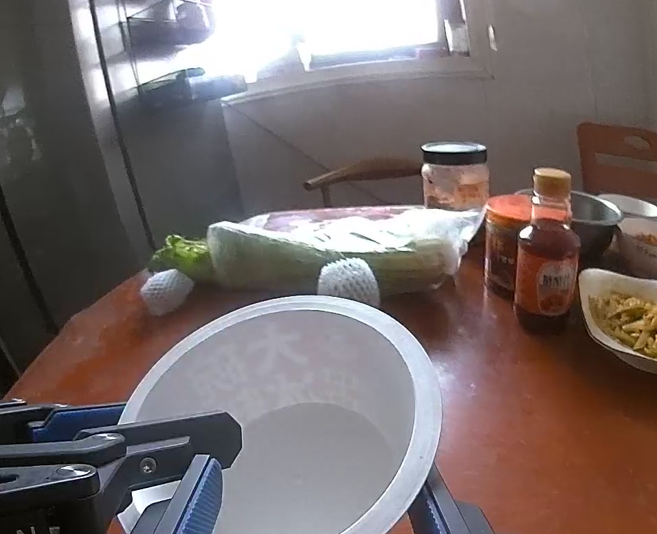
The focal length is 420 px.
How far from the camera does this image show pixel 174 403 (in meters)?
0.144

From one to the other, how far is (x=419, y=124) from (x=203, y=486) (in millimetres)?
1398

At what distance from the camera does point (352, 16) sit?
4.332 ft

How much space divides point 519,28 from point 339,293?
48.73 inches

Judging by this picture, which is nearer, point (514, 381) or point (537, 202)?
point (514, 381)

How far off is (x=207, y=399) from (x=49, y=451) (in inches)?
3.41

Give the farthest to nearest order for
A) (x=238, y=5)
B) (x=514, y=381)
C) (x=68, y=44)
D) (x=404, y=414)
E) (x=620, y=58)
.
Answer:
(x=238, y=5), (x=620, y=58), (x=68, y=44), (x=514, y=381), (x=404, y=414)

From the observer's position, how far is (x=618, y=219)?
47.4cm

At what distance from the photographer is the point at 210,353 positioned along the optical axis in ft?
0.514

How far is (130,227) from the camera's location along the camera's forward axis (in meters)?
0.968

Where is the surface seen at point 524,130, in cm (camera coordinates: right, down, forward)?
(63.4, -47.8, 125.3)

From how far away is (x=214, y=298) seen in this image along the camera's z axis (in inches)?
21.08

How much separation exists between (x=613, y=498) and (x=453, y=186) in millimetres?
446

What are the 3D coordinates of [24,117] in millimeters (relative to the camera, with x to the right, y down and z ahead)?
(-782, -444, 866)

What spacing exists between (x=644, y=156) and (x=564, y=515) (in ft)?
4.030

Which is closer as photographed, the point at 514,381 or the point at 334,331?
the point at 334,331

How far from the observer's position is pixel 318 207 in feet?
4.986

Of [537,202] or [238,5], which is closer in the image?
[537,202]

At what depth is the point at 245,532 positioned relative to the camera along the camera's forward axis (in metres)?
0.127

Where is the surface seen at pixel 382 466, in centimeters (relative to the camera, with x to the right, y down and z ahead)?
(2.0, 7.2, 14.1)

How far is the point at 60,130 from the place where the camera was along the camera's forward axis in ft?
2.829

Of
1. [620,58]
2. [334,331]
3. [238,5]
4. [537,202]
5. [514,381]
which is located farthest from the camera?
[238,5]

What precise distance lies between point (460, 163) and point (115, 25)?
36.35 inches
